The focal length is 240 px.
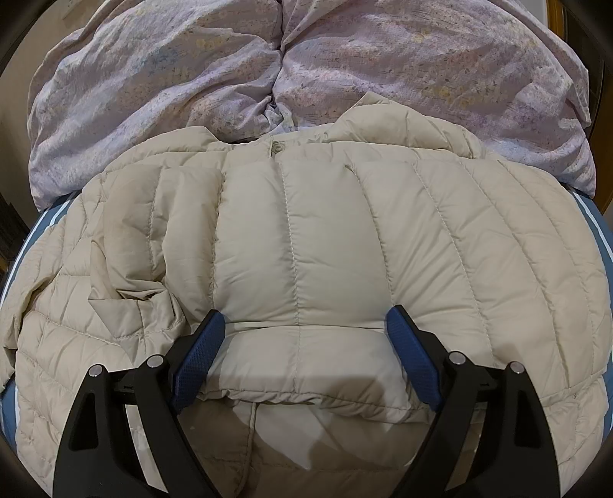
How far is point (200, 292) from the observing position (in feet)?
0.35

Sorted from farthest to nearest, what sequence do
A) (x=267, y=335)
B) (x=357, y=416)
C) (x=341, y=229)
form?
(x=341, y=229) → (x=267, y=335) → (x=357, y=416)

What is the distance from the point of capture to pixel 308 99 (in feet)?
0.71

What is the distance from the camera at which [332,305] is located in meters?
0.10

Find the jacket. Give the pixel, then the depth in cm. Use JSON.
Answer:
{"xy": [325, 237], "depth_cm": 11.7}

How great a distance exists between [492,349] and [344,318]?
77 millimetres

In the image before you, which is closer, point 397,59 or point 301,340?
point 301,340

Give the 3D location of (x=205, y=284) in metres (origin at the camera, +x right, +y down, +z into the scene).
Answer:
(-0.050, 0.018, 0.109)

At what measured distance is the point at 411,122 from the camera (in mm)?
175

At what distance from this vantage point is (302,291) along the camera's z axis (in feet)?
0.35

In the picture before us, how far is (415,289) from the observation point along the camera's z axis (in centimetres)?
10.6

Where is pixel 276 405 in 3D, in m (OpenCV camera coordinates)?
(-0.012, 0.065, 0.082)

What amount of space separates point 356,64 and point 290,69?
77 mm

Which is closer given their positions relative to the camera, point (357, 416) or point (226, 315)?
point (357, 416)

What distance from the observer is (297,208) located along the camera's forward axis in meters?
0.13

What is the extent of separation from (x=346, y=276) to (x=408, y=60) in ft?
0.72

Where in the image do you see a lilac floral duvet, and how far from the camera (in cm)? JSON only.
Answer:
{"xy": [306, 69], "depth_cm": 20.4}

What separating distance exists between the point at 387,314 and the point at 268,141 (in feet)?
0.56

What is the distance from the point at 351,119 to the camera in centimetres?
18.2
